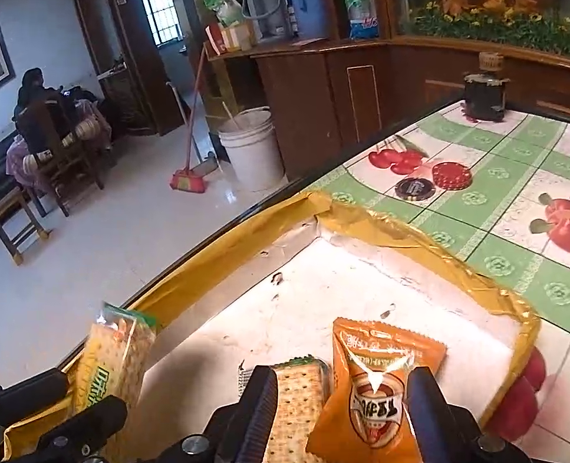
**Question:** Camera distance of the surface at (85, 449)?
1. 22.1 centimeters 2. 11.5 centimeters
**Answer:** 2

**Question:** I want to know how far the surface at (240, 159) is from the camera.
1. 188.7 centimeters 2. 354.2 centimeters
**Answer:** 1

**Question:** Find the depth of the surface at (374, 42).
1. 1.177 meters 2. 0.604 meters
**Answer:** 1

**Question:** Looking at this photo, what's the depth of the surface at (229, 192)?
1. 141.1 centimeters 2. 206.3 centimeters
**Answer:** 2

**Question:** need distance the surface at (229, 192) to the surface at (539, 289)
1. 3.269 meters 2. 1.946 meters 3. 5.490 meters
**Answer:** 2

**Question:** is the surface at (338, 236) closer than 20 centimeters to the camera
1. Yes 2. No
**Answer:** 2

